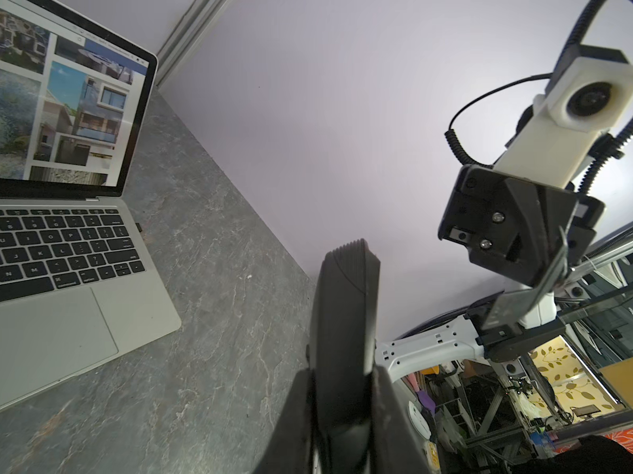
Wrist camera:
Query: Okay, how far behind the open silver laptop at x=54, y=319 does the point at x=340, y=17 sit?
Result: approximately 28.8 cm
Query: Okay, how far behind the point at x=18, y=267 does the tiny dark stub at x=138, y=226 sit?
Result: approximately 13.1 cm
Query: Okay, how far behind the point at x=36, y=104 does the point at x=413, y=318 sit?
Result: approximately 51.0 cm
Query: Okay, how far behind the point at x=117, y=448 does the point at x=52, y=162 sit?
Result: approximately 4.9 cm
Query: Work out how far the open silver laptop at x=54, y=319 is from the tiny dark stub at x=138, y=226.
Result: approximately 16.4 cm
Query: how far away is the point at x=53, y=196 from the camera in this shot
Result: approximately 36.9 cm
Query: What distance is there between the point at x=117, y=448 and the point at x=340, y=17?
Result: approximately 78.3 cm
